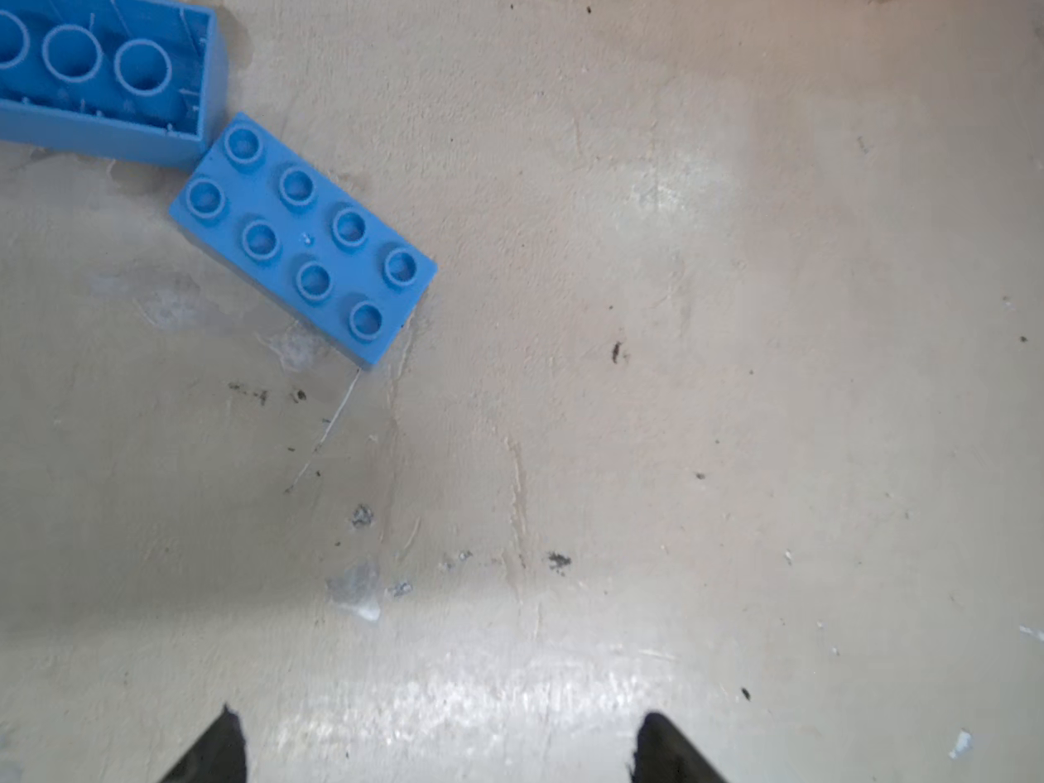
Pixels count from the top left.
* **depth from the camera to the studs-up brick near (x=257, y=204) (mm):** 144
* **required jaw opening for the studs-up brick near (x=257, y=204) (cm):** 3.3
